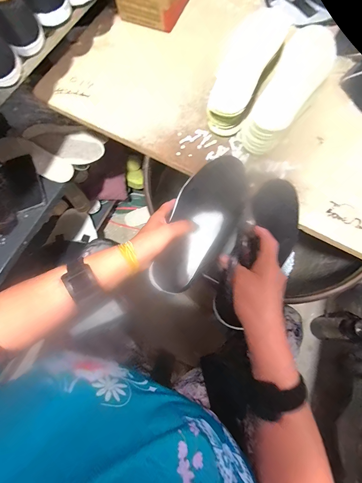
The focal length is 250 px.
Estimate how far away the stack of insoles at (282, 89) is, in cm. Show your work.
Opposite edges: (324, 26), (257, 154)
True span ~ 27.6 cm
Span in pixels = sqrt((324 - 257)**2 + (154 - 26)**2) = 144 px
Depth = focal length * true span / span in pixels = 250 * 27.6 / 144 = 47.9 cm
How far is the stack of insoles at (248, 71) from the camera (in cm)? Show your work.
Opposite edges: (276, 8), (212, 132)
True span ~ 27.8 cm
Span in pixels = sqrt((276 - 212)**2 + (132 - 8)**2) = 140 px
Depth = focal length * true span / span in pixels = 250 * 27.8 / 140 = 49.6 cm
